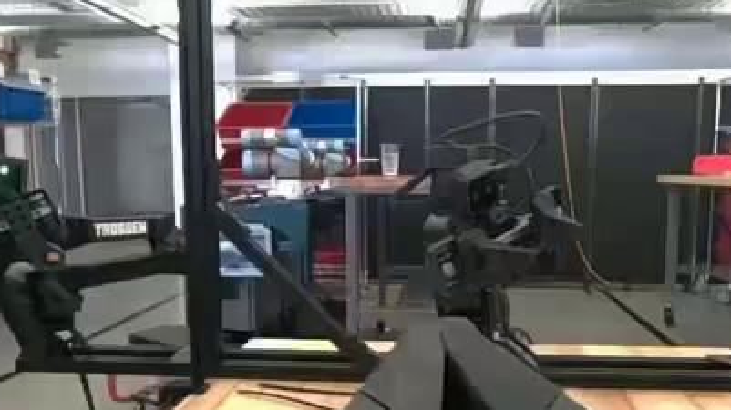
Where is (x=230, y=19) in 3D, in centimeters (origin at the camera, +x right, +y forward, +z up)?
(-109.9, 496.7, 151.5)

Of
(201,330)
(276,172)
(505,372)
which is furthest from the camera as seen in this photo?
(276,172)

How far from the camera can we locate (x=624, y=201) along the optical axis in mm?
3930

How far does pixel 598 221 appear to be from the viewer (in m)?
3.953

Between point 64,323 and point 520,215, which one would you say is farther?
point 64,323

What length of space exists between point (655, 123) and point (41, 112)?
13.256 feet

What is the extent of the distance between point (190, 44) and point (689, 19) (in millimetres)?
4919

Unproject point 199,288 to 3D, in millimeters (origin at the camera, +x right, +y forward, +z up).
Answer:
(-214, 768, -109)

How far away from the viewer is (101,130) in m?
4.701

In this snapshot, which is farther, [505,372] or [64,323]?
[64,323]

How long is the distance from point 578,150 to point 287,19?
2.569 metres

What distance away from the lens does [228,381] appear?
2.477 ft

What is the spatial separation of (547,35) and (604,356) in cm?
448.3

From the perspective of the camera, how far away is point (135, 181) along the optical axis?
15.223ft

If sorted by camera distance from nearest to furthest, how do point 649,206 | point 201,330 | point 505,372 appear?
point 505,372, point 201,330, point 649,206

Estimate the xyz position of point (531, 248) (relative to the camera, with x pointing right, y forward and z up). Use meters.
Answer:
(0.171, 0.606, -0.045)

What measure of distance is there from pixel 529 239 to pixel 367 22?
459.2cm

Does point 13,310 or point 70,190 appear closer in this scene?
point 13,310

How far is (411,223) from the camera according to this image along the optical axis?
3.560 meters

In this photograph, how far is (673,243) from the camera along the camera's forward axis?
3795 mm

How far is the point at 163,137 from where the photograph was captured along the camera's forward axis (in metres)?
4.650

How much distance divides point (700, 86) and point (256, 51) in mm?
3445

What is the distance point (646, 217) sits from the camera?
390.0 cm
